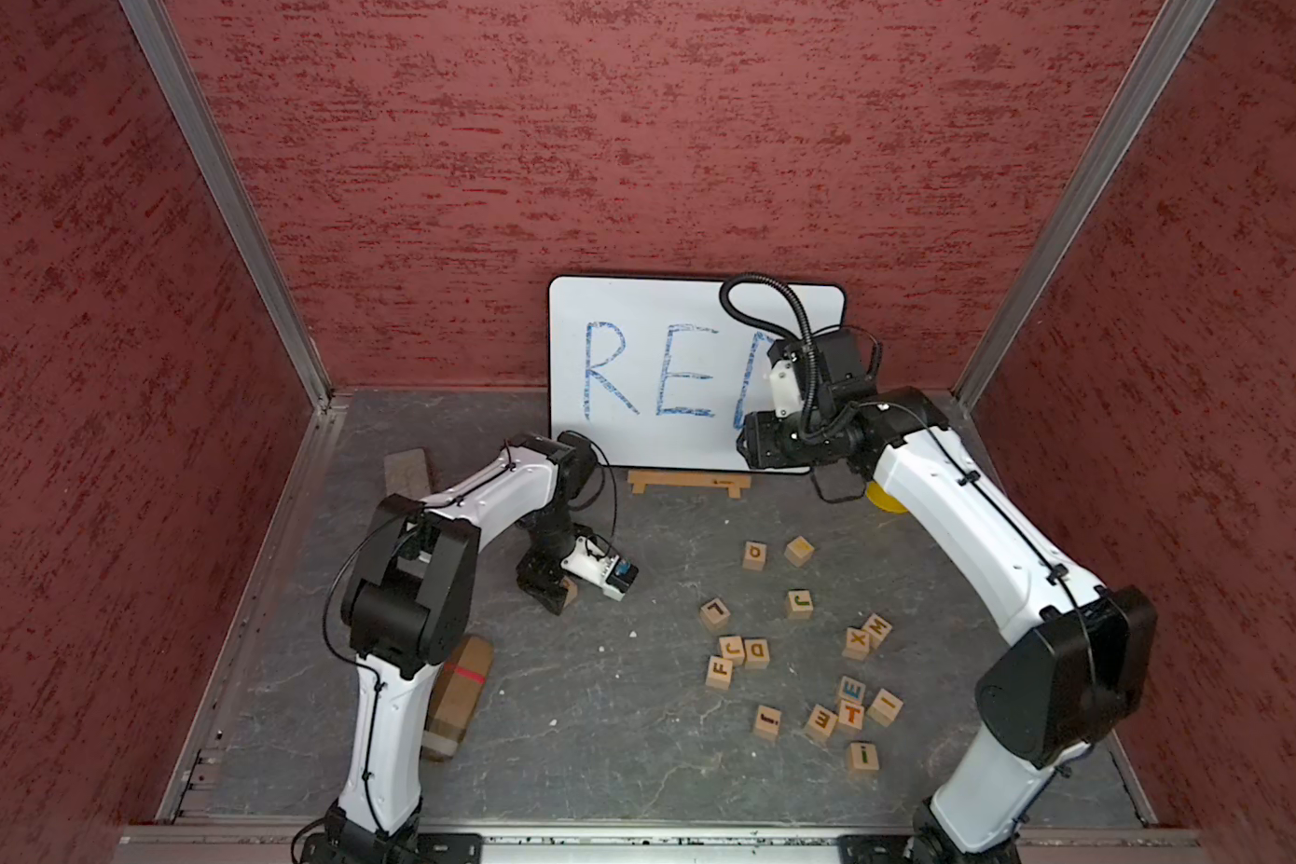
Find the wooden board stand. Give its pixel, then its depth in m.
(641, 479), 1.060 m
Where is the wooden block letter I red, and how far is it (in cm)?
(768, 721), 84.0 cm
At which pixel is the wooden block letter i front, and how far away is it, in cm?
(861, 754), 81.4 cm
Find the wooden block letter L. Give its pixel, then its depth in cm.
(713, 614), 92.8 cm
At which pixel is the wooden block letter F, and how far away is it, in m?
(720, 672), 0.880 m
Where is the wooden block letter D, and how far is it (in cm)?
(756, 653), 89.6 cm
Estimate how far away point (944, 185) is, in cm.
95.9
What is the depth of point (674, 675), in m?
0.899
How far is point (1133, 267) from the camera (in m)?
0.882
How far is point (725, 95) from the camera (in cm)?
85.6
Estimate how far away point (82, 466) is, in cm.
71.4
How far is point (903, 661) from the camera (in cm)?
91.6
